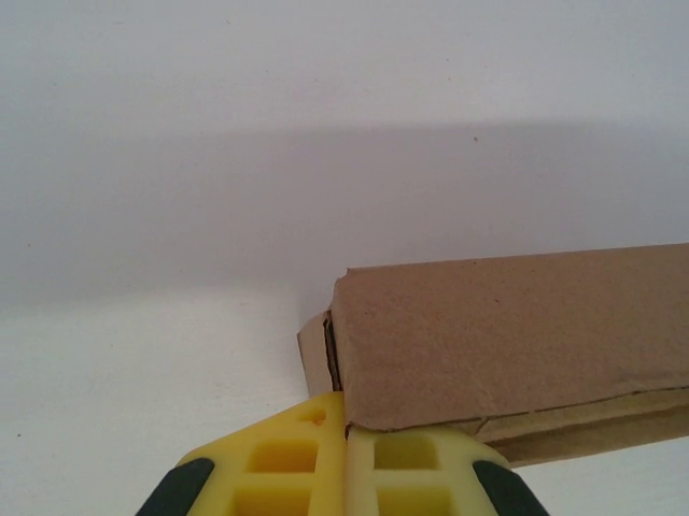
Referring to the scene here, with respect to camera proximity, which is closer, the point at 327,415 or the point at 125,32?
the point at 327,415

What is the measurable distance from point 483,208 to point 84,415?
0.202m

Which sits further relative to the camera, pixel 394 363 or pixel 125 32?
pixel 125 32

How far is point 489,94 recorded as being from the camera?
217 millimetres

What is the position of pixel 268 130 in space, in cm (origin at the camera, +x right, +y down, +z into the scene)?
(-3.4, -6.0, 19.8)

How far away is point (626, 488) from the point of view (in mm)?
205

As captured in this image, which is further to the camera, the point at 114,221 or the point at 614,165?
the point at 614,165

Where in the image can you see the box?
(517, 334)

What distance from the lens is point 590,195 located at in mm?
220

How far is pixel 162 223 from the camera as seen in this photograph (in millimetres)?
186

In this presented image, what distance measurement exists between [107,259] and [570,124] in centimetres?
23.8

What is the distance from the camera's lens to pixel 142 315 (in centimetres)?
18.0

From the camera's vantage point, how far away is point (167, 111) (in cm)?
19.1

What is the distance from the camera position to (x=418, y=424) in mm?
82

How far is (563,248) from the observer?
8.40 inches

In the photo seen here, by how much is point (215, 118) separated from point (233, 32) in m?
0.044

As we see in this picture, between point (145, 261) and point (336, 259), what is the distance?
0.084 m

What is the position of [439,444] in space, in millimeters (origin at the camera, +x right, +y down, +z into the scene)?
(18, 34, 76)
